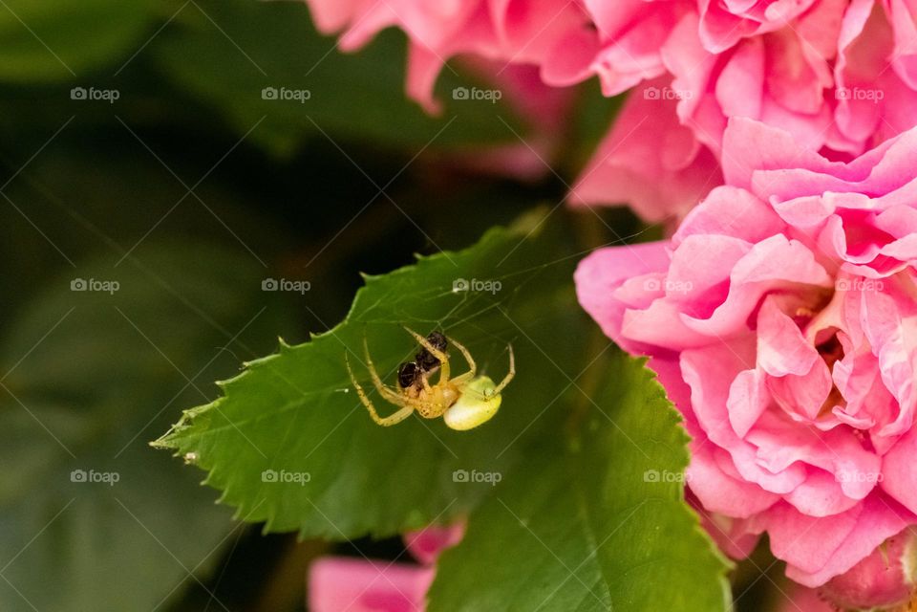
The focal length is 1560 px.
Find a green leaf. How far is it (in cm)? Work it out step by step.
Pixel: (410, 451)
Edges: (223, 501), (570, 291)
Size in the image = √((570 − 223)² + (501 − 291)²) = 406 px
True size ≈ 3.3 cm
Distance = focal length × true size ÷ size in the image = 1560 × 3.3 ÷ 406 = 12.7 cm
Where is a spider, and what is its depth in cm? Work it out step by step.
Pixel: (439, 396)
Edges: (351, 379), (499, 392)
Size in the image = √((499 − 351)² + (392 − 379)²) = 149 px
True size ≈ 1.2 cm
Distance = focal length × true size ÷ size in the image = 1560 × 1.2 ÷ 149 = 12.6 cm
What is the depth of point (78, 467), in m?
0.14
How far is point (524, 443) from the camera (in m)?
0.13
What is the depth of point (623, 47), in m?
0.12
